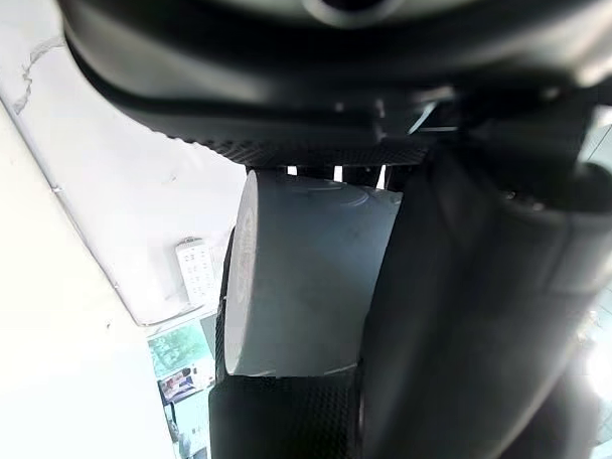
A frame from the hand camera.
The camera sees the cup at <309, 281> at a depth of 8.0 centimeters.
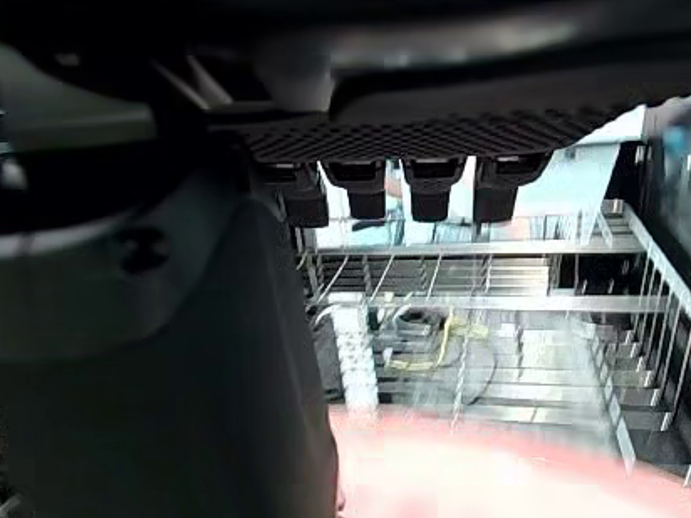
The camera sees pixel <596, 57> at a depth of 4.9 centimeters.
